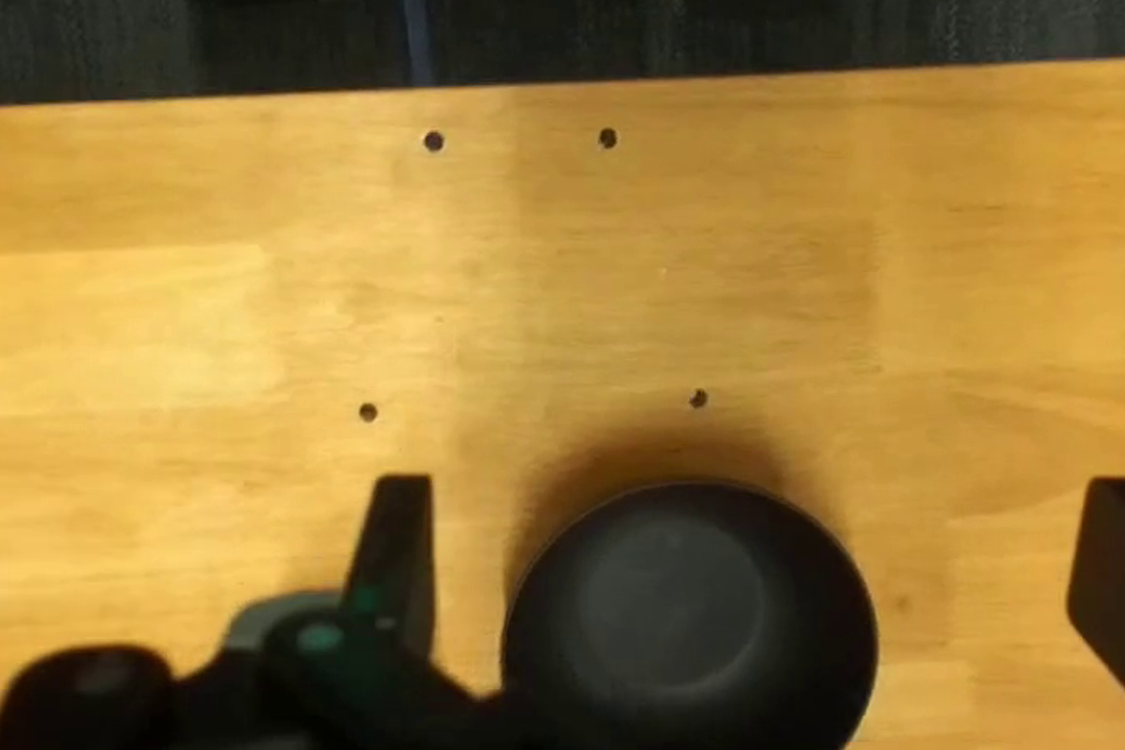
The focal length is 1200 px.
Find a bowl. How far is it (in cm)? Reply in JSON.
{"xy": [678, 609], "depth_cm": 59.2}
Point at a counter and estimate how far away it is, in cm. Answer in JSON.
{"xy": [107, 339], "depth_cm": 57.0}
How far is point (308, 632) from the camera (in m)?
0.11
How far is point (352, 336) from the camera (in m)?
0.57
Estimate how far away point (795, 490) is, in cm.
59.0
